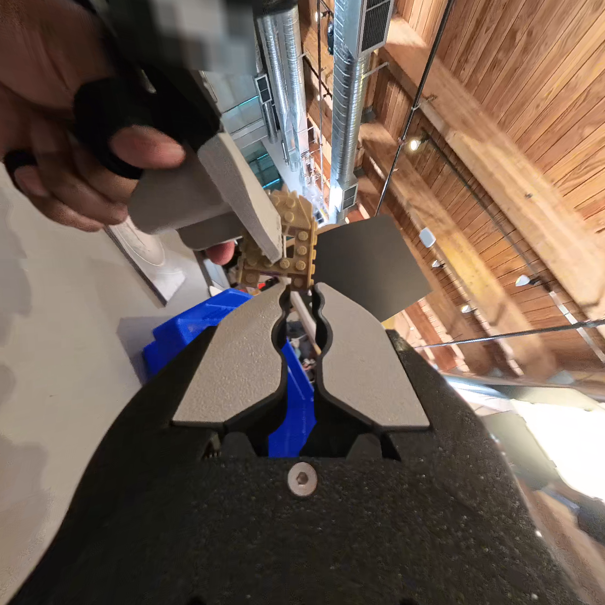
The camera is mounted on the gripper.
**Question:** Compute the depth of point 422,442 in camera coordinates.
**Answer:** 2.4 inches

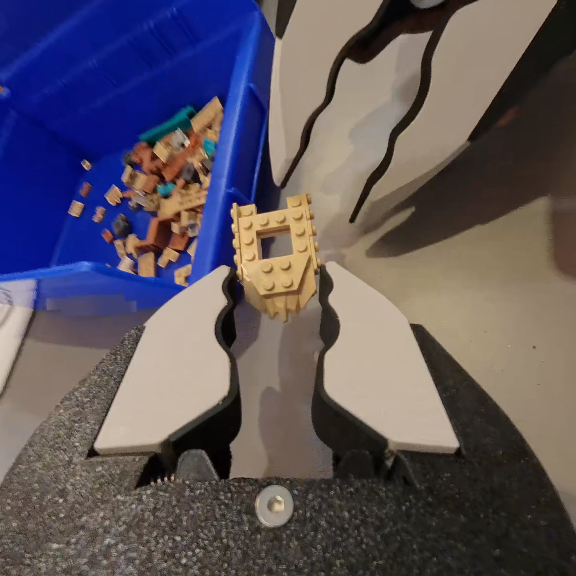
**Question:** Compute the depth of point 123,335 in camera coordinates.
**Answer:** 10.0 inches

